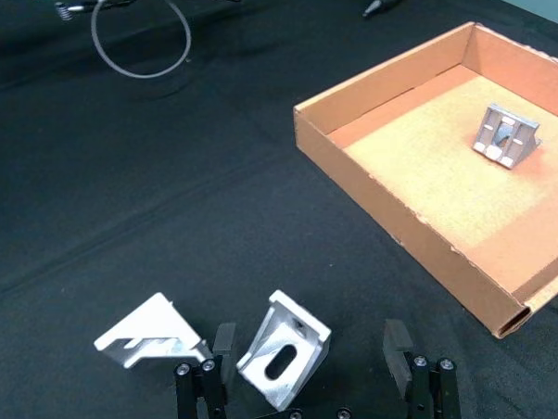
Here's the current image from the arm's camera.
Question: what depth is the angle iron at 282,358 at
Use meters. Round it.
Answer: Around 0.20 meters

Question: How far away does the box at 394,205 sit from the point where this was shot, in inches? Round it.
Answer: Around 9 inches

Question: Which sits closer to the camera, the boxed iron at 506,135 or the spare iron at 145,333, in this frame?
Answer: The spare iron

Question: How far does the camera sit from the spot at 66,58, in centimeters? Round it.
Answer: Around 41 centimeters

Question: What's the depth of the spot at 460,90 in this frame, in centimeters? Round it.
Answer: Around 33 centimeters

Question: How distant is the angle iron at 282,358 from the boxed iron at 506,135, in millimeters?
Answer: Around 218 millimeters

